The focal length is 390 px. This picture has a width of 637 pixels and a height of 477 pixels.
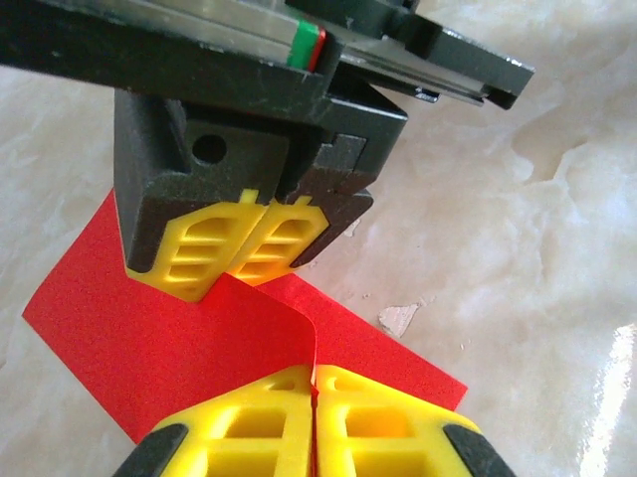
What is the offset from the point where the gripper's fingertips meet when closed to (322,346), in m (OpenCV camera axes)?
(0.004, 0.008, 0.066)

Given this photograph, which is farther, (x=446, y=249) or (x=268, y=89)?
(x=446, y=249)

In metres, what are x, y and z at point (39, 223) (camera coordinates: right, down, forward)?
(-0.162, -0.011, 0.231)

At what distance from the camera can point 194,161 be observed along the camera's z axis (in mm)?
68

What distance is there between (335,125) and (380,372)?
0.364 ft

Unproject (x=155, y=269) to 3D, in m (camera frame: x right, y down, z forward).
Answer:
(-0.038, 0.007, 0.096)

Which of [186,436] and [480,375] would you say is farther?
[480,375]

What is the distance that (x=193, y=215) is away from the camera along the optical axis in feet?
0.257

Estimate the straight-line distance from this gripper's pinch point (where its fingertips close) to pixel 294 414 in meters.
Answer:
0.027

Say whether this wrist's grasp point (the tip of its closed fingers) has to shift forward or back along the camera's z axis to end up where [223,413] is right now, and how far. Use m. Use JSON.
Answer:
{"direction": "back", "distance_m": 0.025}

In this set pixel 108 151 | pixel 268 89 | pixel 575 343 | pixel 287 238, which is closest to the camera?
pixel 268 89

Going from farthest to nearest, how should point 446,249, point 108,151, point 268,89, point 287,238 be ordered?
point 108,151 → point 446,249 → point 287,238 → point 268,89

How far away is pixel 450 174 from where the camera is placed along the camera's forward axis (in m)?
0.188

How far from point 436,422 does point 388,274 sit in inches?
4.31

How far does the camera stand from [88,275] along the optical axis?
7.98 inches

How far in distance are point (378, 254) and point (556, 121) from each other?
110 mm

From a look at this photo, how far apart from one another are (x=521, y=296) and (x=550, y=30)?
6.18 inches

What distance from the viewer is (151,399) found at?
16.7 cm

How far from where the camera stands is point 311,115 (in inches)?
2.59

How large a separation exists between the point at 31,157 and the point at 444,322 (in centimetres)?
27.5

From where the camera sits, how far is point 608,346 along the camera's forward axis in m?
0.143

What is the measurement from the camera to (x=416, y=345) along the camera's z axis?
157mm

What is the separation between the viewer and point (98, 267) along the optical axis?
202 millimetres

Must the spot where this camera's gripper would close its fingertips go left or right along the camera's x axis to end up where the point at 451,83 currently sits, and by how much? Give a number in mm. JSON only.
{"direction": "right", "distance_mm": 29}

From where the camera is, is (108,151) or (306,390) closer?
(306,390)

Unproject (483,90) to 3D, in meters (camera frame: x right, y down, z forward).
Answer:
(0.038, -0.034, 0.086)
